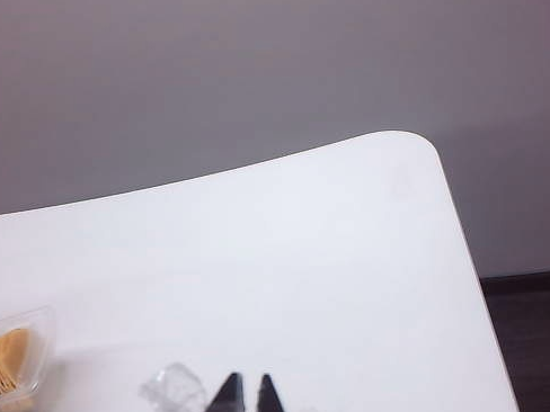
Camera-wise, the spot at pixel column 71, row 357 or the spot at pixel column 498, row 301, which is closer? The spot at pixel column 71, row 357.
More than 50 cm between the camera and the spot at pixel column 254, row 333? No.
The spot at pixel column 407, row 194 or the spot at pixel column 118, row 60: which one is nearer the camera? The spot at pixel column 407, row 194.
